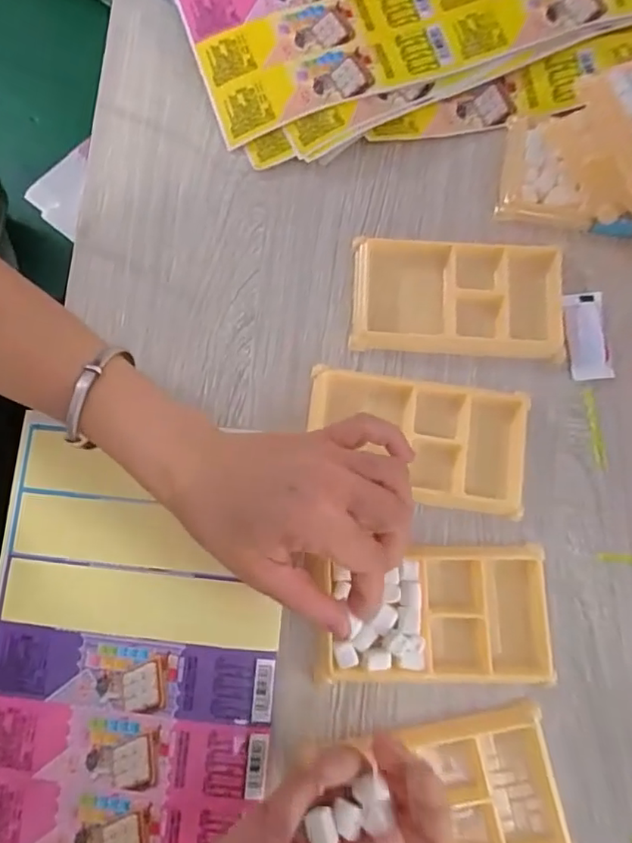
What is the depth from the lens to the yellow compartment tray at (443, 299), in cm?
37.6
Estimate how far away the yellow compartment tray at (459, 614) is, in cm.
33.5
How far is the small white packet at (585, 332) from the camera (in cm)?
36.6
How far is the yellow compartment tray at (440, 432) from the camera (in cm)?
35.7
